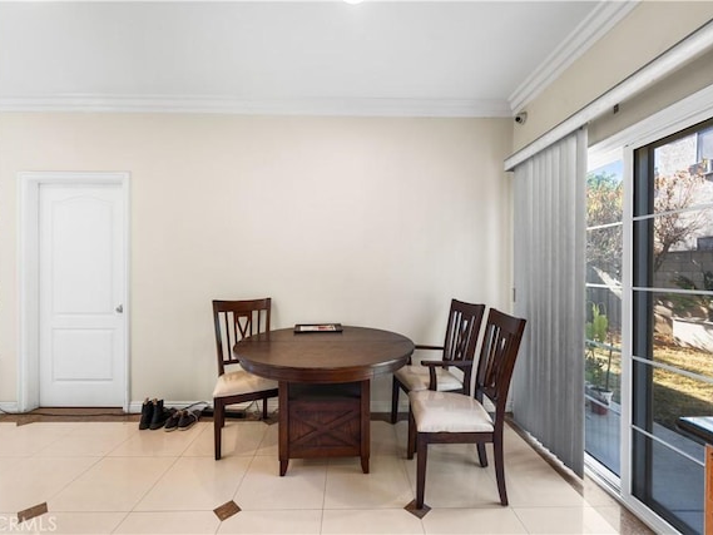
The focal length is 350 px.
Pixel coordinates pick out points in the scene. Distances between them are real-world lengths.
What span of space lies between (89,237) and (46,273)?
503 mm

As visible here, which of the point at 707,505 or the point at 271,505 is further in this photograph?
the point at 271,505

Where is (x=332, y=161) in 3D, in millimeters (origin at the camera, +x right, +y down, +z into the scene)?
(-211, -938, 3067)

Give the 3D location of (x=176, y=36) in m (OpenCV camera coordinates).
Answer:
(-1.13, -1.44, 2.17)

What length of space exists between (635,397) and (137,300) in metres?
3.67

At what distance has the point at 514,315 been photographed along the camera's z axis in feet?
9.67

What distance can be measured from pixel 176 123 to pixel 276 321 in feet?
6.36

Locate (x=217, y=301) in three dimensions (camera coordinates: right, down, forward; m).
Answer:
(-1.12, 0.27, 2.79)

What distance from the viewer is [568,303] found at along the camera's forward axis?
7.35ft

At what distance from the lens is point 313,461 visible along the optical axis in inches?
91.6

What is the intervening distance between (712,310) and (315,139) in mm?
2791

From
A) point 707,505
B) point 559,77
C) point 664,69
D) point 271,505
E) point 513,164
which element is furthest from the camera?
point 513,164

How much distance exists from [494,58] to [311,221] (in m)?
1.82

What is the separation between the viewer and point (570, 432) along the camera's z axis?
87.2 inches

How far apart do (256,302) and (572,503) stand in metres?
2.48

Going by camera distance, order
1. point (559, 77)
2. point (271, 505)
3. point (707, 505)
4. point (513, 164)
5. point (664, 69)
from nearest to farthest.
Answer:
1. point (707, 505)
2. point (664, 69)
3. point (271, 505)
4. point (559, 77)
5. point (513, 164)

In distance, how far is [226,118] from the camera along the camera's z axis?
9.96 ft

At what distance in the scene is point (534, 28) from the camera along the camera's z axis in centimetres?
210

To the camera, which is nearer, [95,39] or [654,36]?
[654,36]

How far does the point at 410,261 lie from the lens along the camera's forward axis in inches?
122

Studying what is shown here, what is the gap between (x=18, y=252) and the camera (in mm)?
2992

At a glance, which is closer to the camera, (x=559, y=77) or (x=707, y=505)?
(x=707, y=505)

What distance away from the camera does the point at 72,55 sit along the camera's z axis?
93.6 inches
